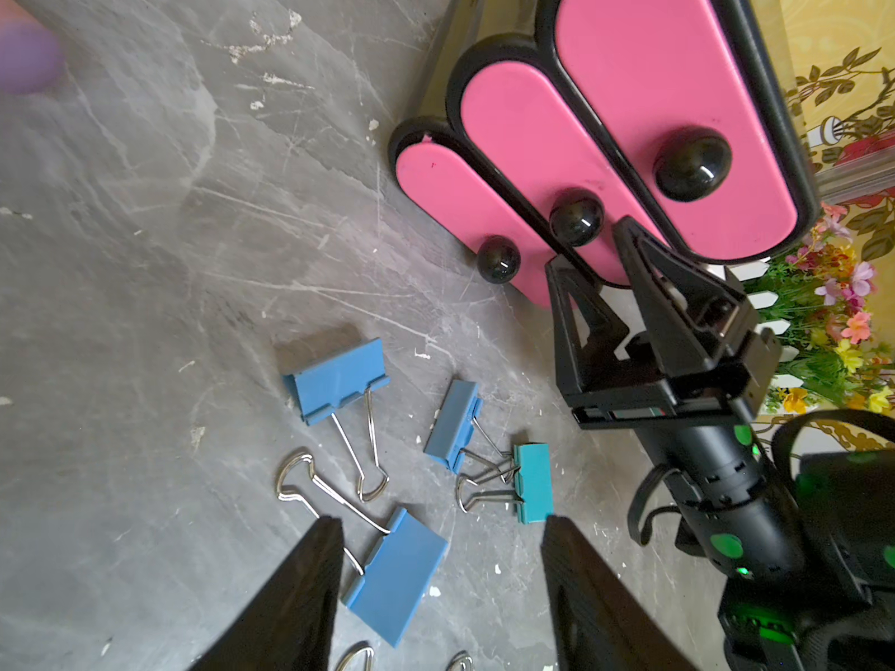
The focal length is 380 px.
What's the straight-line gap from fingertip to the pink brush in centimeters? The pink brush is located 19.7 centimetres from the end effector's fingertips.
